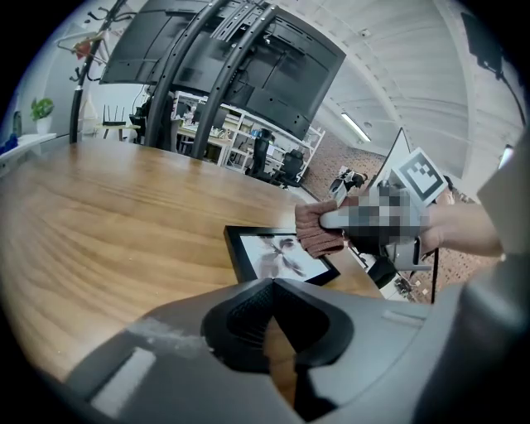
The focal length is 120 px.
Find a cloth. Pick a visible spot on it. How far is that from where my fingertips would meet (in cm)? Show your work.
Where the fingertips would meet: at (276, 273), depth ≈ 11.0 cm
Cloth: at (319, 228), depth ≈ 19.5 cm
Forward = object depth − fingertip depth = 19.5 − 11.0 = 8.5 cm
Right of the fingertips ≈ 7.6 cm
Down from the fingertips ≈ -3.2 cm
Straight-line distance = √(forward² + right² + down²) = √(8.5² + 7.6² + (-3.2)²) = 11.8 cm
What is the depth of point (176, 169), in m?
0.27
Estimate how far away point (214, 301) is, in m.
0.06
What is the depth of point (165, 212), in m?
0.14
